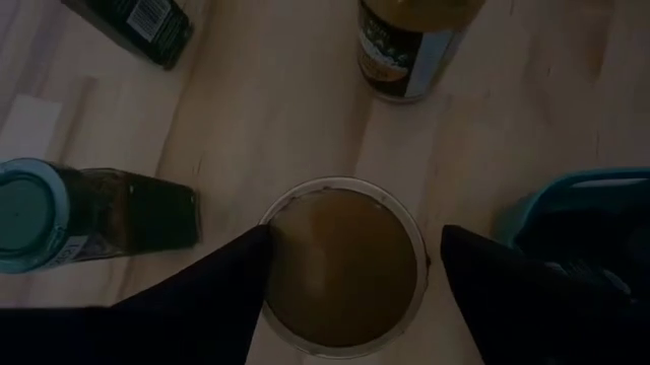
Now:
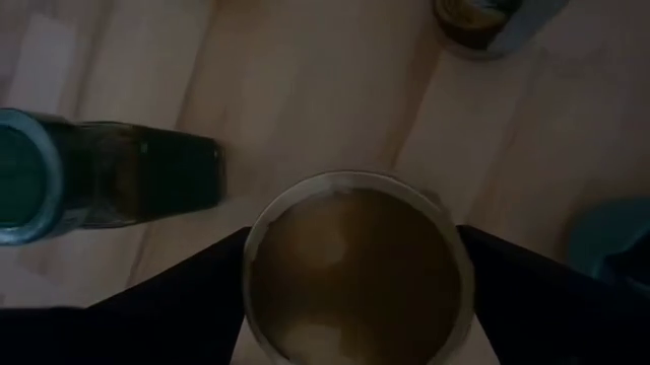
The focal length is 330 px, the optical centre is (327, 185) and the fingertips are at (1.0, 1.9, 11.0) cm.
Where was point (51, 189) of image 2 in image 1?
[59, 219]
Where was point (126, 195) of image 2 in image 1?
[118, 228]
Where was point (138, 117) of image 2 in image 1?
[124, 167]
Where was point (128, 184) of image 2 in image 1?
[120, 219]
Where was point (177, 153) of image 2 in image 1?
[159, 194]
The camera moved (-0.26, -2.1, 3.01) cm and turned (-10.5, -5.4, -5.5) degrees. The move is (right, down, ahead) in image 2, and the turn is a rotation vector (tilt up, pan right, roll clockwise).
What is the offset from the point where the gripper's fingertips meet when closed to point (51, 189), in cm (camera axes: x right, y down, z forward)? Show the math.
In image 1: (59, 219)
Lens distortion: small
With the camera's turn undone = (59, 219) rotated by (10.5, 5.4, 5.5) degrees = (107, 135)
Shift in x = 107 - 51 = 56 px
Pixels from centre = 107 - 327 = -220 px
Depth = (focal length * move right - pixels from centre * move ahead) / shift = (330 * (-0.26) - (-220) * 3.01) / 56 = (-85.8 - (-662.2)) / 56 = 576.4 / 56 = 10.3 cm
Right of the camera = (x - centre x) * depth / focal length = (51 - 327) * 10.3 / 330 = -8.6 cm
Down from the camera = (y - centre y) * depth / focal length = (189 - 185) * 10.3 / 330 = 0.1 cm
Offset = (right, down, depth) - fingertips = (-8.6, 0.1, 10.3) - (1.0, 1.9, 11.0) = (-9.6, -1.8, -0.7) cm
Would closing now pinch that exact spot? no
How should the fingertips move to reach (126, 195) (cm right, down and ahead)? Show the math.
In image 1: (118, 228)
Lens distortion: small
With the camera's turn undone = (118, 228) rotated by (10.5, 5.4, 5.5) degrees = (159, 149)
Shift in y = 149 - 195 = -46 px
Pixels from centre = 149 - 185 = -36 px
Depth = (focal length * move down - pixels from centre * move ahead) / shift = (330 * (-2.1) - (-36) * 3.01) / (-46) = (-693 - (-108.36)) / (-46) = -584.64 / (-46) = 12.7 cm
Right of the camera = (x - centre x) * depth / focal length = (126 - 327) * 12.7 / 330 = -7.7 cm
Down from the camera = (y - centre y) * depth / focal length = (195 - 185) * 12.7 / 330 = 0.4 cm
Offset = (right, down, depth) - fingertips = (-7.7, 0.4, 12.7) - (1.0, 1.9, 11.0) = (-8.7, -1.5, 1.7) cm
Would closing now pinch that exact spot? no
